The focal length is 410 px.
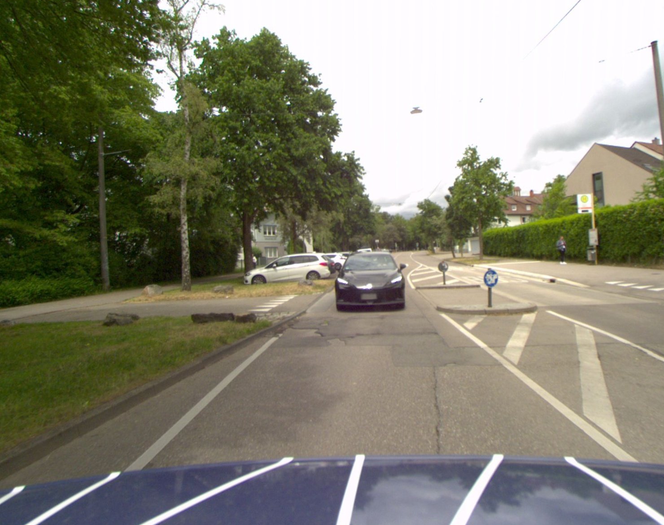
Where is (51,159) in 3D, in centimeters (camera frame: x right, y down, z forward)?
(-1243, -461, 1916)

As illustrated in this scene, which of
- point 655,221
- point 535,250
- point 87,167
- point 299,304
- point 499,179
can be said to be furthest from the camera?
point 499,179

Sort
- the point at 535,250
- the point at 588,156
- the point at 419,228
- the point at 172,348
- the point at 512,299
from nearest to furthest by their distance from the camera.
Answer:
the point at 172,348 < the point at 512,299 < the point at 535,250 < the point at 588,156 < the point at 419,228

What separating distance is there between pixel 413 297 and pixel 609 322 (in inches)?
309

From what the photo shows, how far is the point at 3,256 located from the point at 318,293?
517 inches

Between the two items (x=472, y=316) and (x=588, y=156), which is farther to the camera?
(x=588, y=156)

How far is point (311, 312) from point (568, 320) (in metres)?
6.58

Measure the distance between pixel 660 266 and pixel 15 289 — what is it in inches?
1043

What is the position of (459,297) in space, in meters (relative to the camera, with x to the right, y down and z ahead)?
(4.84, 1.31, 15.00)

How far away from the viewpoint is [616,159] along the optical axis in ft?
136

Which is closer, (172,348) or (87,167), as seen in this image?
(172,348)

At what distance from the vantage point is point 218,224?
3157 cm

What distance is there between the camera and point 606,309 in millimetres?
11117

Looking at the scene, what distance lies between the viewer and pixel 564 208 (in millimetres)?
39048

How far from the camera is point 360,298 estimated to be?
388 inches

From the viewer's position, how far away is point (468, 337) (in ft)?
27.4

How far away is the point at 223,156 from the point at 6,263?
9.54 metres

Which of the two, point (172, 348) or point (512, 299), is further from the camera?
point (512, 299)

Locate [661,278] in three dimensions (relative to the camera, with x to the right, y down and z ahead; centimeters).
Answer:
(1345, 66, 1569)

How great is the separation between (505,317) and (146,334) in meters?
8.59

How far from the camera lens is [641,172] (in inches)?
1545

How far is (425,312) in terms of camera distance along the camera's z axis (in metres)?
12.1

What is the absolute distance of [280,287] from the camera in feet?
58.2
